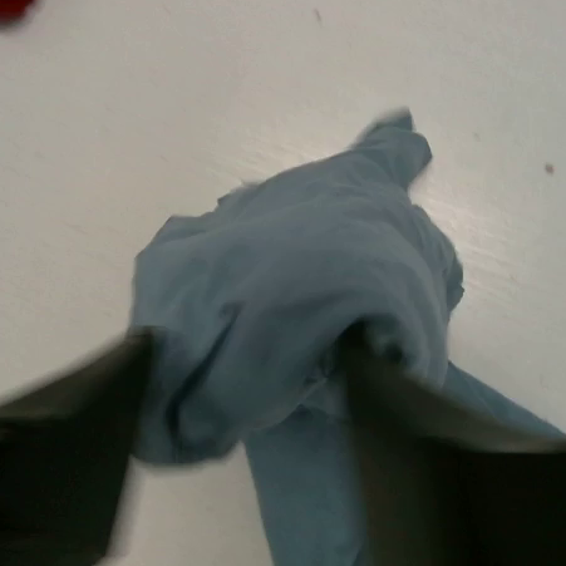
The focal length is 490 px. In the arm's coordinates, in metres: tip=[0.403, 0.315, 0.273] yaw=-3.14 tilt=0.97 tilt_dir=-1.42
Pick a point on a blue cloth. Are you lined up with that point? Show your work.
Blue cloth: pixel (254, 284)
Going straight down, the gripper lands at: (245, 339)
Error right in the picture ≈ 0.004 m
Error up in the picture ≈ 0.016 m
Picture right, in the arm's axes = (cos(yaw), sin(yaw)) = (cos(-3.14), sin(-3.14)) = (-1.000, -0.002)
Picture up, in the arm's axes = (-sin(yaw), cos(yaw)) = (0.002, -1.000)
Move = error right × picture right + error up × picture up = 0.004 × (-1.000, -0.002) + 0.016 × (0.002, -1.000) = (-0.004, -0.016) m
Goal = tip + move = (0.403, 0.315) + (-0.004, -0.016) = (0.399, 0.299) m
Distance to move = √((-0.004)² + (-0.016)²) = 0.016 m
Lined up (within 0.02 m)? 0.016 < 0.02, so yes
